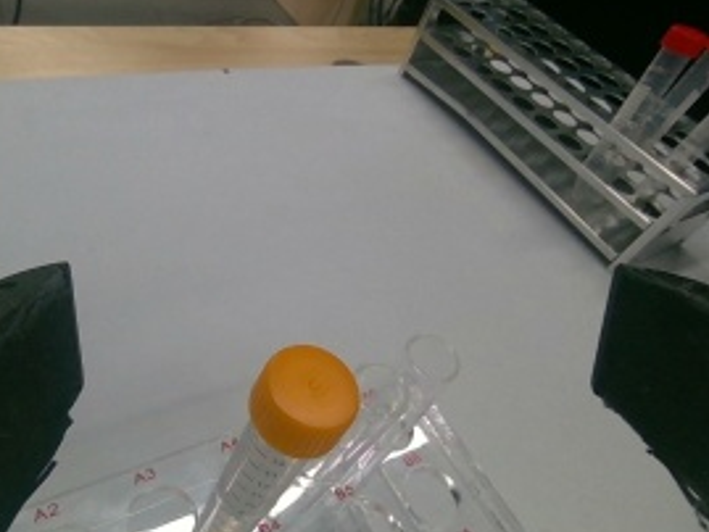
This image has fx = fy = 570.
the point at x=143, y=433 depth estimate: 8 in
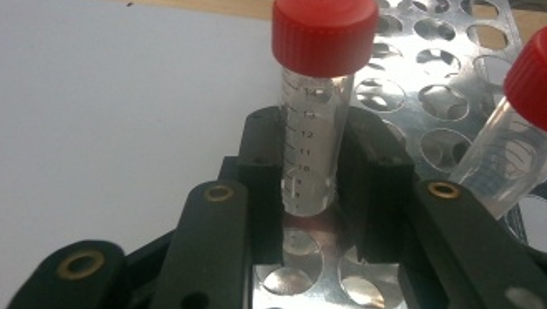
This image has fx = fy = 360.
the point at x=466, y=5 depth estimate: 7 in
